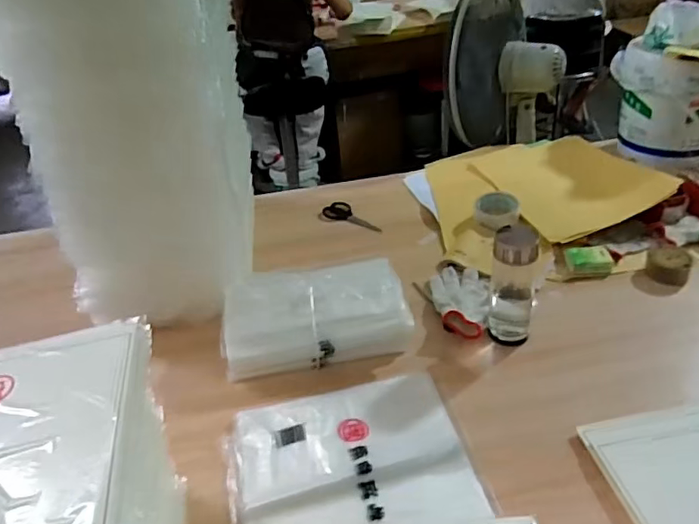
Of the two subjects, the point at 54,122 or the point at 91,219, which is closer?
the point at 54,122

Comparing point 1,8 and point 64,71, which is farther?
point 64,71

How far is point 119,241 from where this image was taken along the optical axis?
975 mm

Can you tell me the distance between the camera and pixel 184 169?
101.1cm

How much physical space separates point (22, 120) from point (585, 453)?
0.880 metres

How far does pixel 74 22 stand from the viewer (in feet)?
2.604

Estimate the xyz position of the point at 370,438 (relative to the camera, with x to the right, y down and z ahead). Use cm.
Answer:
(2.8, 24.0, 75.5)

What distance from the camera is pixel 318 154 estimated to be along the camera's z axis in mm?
2782

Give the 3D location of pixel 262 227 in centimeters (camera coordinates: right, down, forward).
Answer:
(-19.8, -7.8, 125.7)

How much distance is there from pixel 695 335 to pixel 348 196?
75.2 cm

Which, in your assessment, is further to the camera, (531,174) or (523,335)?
(531,174)

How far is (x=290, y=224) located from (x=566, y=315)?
0.622 metres

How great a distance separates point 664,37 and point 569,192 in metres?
0.405

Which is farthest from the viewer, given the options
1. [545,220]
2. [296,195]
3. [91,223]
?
[296,195]

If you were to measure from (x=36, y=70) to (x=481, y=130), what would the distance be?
1.102 meters

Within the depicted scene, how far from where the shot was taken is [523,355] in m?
0.892

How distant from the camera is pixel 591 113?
2587 millimetres

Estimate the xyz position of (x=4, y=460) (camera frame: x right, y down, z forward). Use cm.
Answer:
(-26.7, 15.3, 42.8)

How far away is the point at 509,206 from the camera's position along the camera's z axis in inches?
44.15

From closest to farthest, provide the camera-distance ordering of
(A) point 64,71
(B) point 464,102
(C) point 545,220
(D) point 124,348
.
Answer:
(D) point 124,348 → (A) point 64,71 → (C) point 545,220 → (B) point 464,102

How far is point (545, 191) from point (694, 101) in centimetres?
36.1

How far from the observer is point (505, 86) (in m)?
1.389

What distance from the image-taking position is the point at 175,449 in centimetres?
77.8
